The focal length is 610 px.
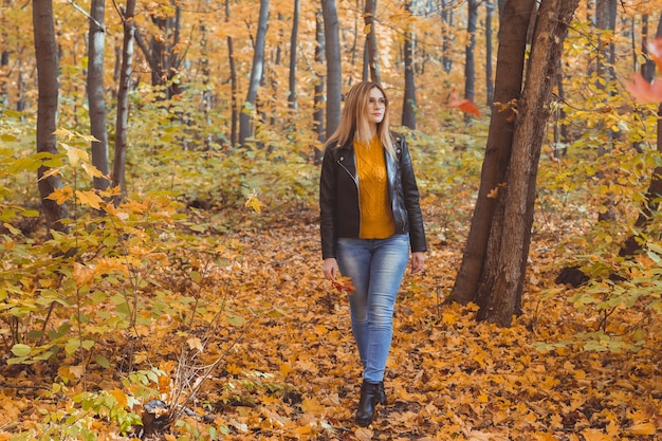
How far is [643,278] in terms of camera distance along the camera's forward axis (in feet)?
11.8

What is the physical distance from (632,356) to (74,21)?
1663cm

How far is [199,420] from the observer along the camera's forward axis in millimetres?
3371

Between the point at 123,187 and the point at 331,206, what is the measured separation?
4949mm

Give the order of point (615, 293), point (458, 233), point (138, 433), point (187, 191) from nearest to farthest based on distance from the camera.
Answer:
point (138, 433), point (615, 293), point (458, 233), point (187, 191)

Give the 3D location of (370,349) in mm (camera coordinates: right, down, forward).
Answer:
(245, 797, 3748)

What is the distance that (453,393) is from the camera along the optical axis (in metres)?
4.08

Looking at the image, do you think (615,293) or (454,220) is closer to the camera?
(615,293)

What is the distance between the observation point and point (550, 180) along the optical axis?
7.25 m

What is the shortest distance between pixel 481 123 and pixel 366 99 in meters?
9.78

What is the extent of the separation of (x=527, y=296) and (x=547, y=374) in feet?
6.51

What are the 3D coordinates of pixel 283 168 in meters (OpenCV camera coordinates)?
(-0.85, -0.94, 11.00)

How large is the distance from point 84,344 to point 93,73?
4.94 m

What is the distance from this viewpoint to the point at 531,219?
17.3ft

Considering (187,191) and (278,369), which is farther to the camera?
(187,191)

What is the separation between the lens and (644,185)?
19.6 feet

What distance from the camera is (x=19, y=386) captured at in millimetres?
3627

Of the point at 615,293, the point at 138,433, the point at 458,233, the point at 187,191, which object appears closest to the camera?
the point at 138,433

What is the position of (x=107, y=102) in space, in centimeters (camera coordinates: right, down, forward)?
(-418, -221, 1134)

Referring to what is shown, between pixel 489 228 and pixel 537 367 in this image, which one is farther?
pixel 489 228

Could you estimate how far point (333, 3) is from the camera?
10.5 metres

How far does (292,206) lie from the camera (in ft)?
41.5

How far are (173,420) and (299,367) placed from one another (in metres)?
1.59
